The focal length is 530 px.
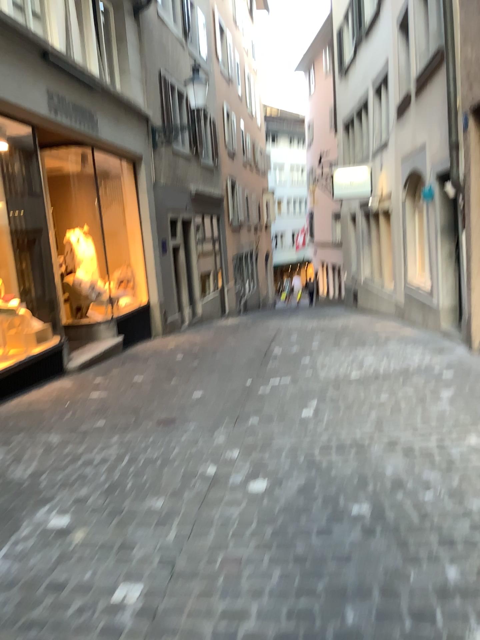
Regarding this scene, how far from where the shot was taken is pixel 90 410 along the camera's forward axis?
480cm

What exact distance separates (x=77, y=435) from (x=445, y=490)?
8.90 ft

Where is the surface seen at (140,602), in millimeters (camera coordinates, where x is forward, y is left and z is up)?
(2135, 396, -1160)

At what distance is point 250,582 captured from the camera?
2.22 m

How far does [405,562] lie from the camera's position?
2.27 m

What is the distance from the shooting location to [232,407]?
4.81m

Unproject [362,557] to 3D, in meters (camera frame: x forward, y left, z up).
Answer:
(2.34, -0.54, -1.07)

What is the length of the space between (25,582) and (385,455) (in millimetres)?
2240

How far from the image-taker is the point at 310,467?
339cm

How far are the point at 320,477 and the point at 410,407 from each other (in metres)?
1.59

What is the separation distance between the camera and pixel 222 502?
299 centimetres

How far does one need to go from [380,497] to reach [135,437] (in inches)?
77.9

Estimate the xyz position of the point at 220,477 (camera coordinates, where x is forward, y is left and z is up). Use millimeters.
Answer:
(3344, 118, -1032)

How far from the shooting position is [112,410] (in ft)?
15.7

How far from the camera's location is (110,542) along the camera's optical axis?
2594mm

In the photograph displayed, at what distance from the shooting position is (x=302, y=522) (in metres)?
2.69

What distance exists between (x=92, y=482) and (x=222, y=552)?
47.2 inches
